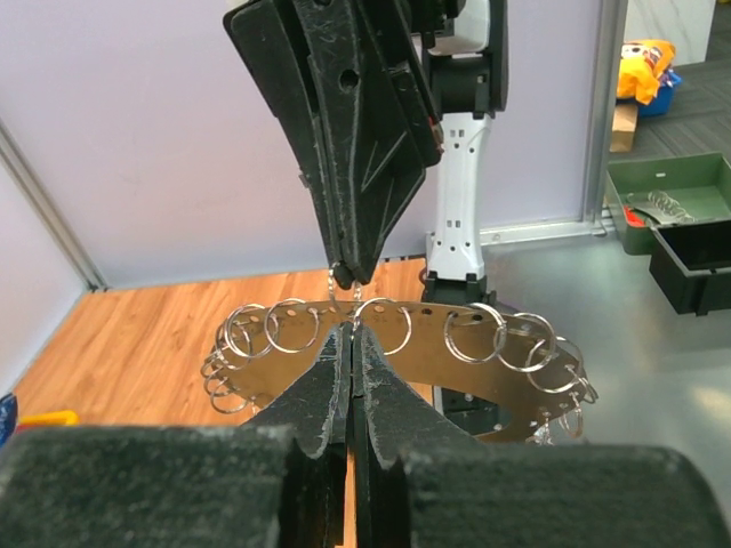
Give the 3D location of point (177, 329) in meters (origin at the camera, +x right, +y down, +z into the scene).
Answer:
(-0.334, 0.098, 0.867)

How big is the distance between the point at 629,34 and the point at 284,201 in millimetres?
3545

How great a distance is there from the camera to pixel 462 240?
23.21 inches

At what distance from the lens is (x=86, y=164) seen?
90.2cm

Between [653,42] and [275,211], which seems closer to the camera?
[275,211]

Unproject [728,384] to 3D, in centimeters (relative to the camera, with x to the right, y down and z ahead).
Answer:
(43.5, 13.3, 59.4)

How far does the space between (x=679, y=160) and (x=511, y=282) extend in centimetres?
39.4

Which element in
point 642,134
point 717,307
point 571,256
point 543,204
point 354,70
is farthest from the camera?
point 642,134

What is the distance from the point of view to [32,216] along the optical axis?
93.2 centimetres

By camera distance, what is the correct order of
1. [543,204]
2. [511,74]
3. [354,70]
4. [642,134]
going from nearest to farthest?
[354,70]
[511,74]
[543,204]
[642,134]

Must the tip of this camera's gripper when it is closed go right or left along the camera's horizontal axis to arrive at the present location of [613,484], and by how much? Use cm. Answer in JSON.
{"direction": "right", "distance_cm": 2.1}

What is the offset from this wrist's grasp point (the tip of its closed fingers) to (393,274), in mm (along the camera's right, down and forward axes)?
(53, -18, 733)

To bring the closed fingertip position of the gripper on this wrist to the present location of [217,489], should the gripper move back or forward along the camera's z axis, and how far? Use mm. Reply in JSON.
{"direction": "back", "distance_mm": 118}

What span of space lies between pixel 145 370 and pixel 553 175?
2.500ft

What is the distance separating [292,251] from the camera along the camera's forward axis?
99.4cm

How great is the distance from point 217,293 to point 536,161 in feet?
2.034

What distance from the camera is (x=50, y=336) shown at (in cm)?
91.9

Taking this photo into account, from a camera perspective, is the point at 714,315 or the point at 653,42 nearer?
the point at 714,315

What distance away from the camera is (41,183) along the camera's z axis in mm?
930

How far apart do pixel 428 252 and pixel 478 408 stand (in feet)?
1.124

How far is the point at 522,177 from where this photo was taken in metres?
0.864

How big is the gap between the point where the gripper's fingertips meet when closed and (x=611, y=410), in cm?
55.6

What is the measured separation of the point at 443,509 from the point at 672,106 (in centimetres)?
367.4

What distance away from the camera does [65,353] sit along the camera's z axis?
0.869m

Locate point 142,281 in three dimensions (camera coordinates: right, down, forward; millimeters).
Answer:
(-490, 17, 1070)

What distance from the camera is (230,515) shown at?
1.20 inches
